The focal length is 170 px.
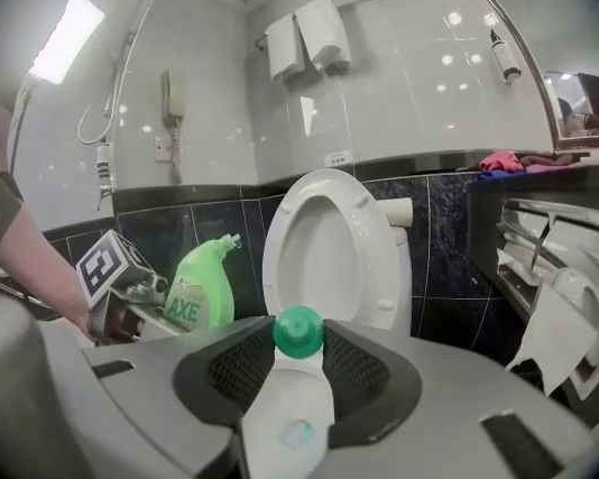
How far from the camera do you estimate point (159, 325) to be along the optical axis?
0.393ft

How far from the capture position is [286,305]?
41.7cm

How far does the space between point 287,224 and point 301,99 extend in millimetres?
542

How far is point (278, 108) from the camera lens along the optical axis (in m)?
0.619

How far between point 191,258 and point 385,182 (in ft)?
1.794

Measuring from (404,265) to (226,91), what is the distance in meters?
0.967

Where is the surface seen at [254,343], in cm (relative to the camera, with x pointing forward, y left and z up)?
(8.8, 2.6, -6.0)

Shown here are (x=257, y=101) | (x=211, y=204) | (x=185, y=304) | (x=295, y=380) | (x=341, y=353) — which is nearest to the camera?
(x=341, y=353)

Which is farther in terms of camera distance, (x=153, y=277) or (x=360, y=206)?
(x=360, y=206)

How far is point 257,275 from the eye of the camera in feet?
2.582

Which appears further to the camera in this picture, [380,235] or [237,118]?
[237,118]

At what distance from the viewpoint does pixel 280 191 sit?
0.718 meters

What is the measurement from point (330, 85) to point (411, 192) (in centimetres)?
48.3

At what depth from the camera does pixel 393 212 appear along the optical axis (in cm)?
43.8

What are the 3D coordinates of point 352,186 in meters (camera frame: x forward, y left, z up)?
(0.345, -0.115, 0.113)

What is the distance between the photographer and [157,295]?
167mm

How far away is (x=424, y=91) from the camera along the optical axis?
0.339 m
